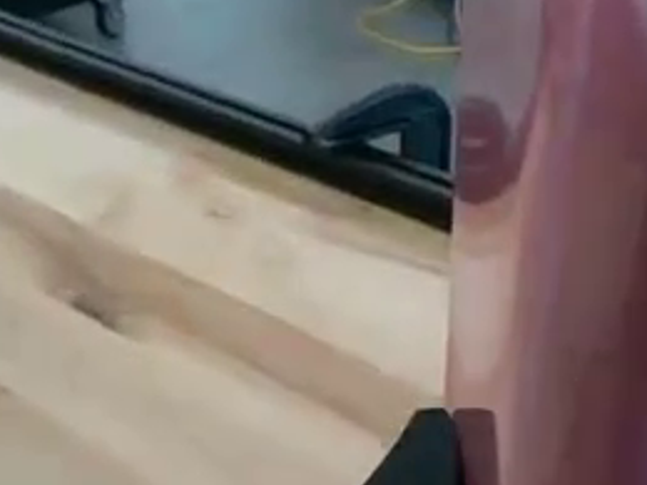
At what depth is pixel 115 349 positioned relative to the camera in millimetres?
328

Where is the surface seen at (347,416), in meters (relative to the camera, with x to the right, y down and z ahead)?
(0.009, 0.064, 0.295)

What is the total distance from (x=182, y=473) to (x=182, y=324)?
0.079 m

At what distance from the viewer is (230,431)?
29.1cm

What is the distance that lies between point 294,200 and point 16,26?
0.861 ft

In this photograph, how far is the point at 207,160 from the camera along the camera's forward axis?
1.480ft

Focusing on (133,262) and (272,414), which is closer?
(272,414)

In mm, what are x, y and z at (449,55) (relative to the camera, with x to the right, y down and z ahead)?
(419, -611, 2707)

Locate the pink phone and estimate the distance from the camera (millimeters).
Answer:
[605,401], 49 millimeters

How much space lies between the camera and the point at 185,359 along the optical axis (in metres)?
0.322

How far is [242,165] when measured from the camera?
0.446 meters

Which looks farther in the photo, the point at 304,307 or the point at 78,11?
the point at 78,11

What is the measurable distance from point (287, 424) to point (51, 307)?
0.397ft

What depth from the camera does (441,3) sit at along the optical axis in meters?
3.096

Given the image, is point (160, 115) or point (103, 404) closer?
point (103, 404)

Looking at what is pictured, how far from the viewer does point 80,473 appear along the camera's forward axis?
10.90 inches

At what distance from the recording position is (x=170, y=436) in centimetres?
28.9

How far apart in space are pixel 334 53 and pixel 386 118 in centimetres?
236.8
